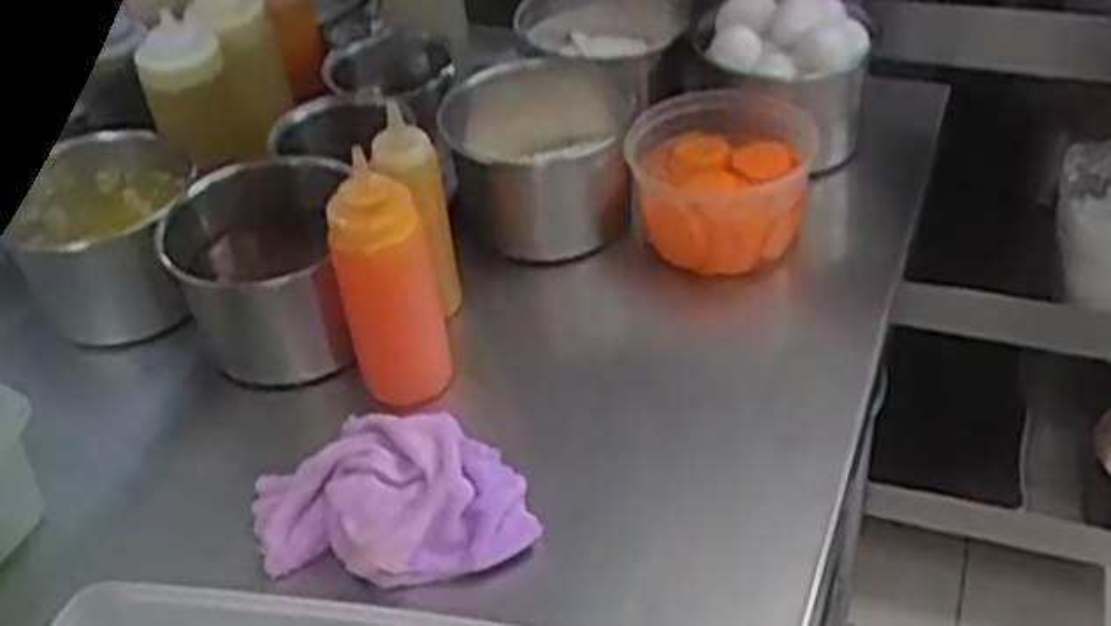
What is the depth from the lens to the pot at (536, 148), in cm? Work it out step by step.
Opposite edges: (537, 58), (537, 263)
Physical size across the line of sight ≈ 16.3 cm
Size in pixels = 263 - 58 = 205 px
Focal length ≈ 1190 px
Depth = focal length * physical size / size in pixels = 1190 * 16.3 / 205 = 94.6 cm
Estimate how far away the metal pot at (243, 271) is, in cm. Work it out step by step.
Opposite edges: (259, 158), (259, 387)
Physical size across the line of sight ≈ 16.6 cm
Size in pixels = 387 - 158 = 229 px
Depth = focal length * physical size / size in pixels = 1190 * 16.6 / 229 = 86.3 cm
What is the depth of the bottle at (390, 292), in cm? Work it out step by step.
Opposite edges: (355, 145), (417, 405)
Physical size across the line of sight ≈ 17.9 cm
Size in pixels = sqrt((417 - 355)^2 + (405 - 145)^2) = 267 px
Depth = focal length * physical size / size in pixels = 1190 * 17.9 / 267 = 79.8 cm
